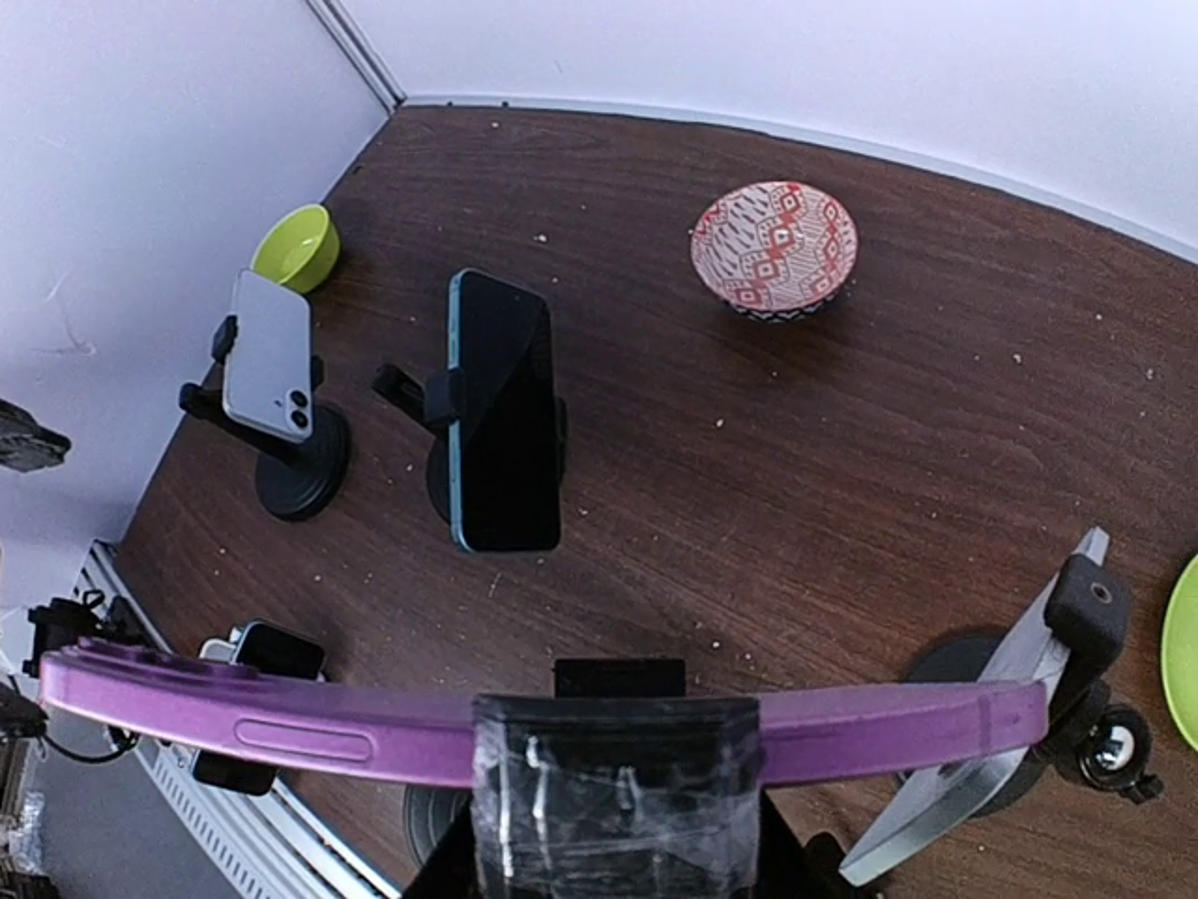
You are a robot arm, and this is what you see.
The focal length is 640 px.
Which side of the blue phone at (506,506), right or left from the camera's view, can a gripper come in from sideways with no risk of bumping the silver phone at (268,364)?
right
Suppose a pointer is wrongly resting on the blue phone at (506,506) instead of the silver phone at (268,364). To fix it, should it slide right or left in the picture?
left
